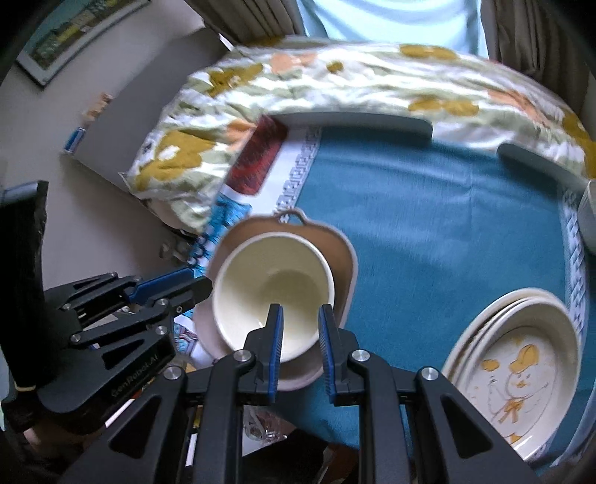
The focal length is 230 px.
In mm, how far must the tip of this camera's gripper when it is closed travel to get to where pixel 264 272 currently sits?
108

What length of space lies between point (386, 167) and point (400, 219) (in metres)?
0.078

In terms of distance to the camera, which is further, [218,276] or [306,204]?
[306,204]

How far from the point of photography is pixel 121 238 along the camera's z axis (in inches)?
33.44

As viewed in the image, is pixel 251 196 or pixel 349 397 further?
pixel 251 196

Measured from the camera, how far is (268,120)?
326mm

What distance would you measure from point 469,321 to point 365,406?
19.2 centimetres

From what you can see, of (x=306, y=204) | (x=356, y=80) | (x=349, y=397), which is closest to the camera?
(x=349, y=397)

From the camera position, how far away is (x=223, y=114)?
2.265ft

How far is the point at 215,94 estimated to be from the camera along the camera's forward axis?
0.758 meters

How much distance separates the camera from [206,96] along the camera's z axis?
2.467ft

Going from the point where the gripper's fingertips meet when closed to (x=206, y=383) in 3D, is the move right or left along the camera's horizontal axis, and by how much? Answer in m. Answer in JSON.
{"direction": "left", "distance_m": 0.033}

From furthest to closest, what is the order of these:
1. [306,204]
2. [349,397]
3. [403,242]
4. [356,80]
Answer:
[356,80] > [306,204] > [403,242] > [349,397]

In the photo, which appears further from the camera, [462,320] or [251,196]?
[251,196]

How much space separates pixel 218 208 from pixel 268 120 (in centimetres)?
16.8

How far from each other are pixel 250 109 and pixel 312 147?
1.853 ft

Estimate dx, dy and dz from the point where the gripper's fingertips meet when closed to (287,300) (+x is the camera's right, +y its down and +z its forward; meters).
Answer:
(-0.013, 0.010, 0.096)

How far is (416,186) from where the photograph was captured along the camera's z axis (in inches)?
9.56

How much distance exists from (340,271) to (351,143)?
0.209 meters

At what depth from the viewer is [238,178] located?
1.047 ft

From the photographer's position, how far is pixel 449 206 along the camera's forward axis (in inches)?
8.66

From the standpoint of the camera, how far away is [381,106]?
1.782ft

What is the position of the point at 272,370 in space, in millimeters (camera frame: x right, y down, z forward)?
(-9, 41, 72)

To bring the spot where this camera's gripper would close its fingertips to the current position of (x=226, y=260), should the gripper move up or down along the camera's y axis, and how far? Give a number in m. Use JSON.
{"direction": "up", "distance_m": 0.030}

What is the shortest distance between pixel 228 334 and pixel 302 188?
0.665 feet

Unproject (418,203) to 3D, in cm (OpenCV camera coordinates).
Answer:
(13.8, -5.8, 23.5)

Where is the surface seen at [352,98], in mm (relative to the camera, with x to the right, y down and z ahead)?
(170, -489, 583)
